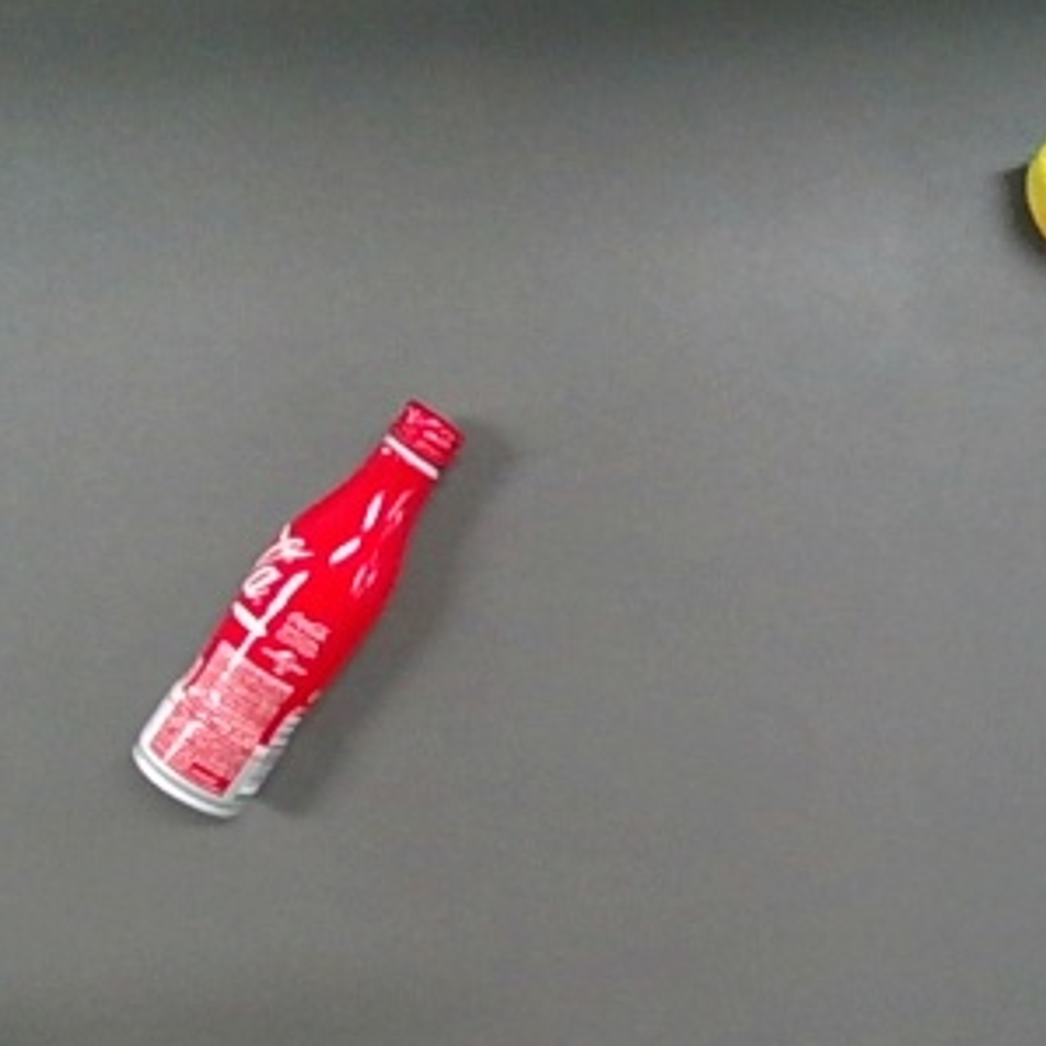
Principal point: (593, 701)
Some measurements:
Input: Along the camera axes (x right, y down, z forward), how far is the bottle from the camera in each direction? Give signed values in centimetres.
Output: (-11.1, -3.9, 53.1)
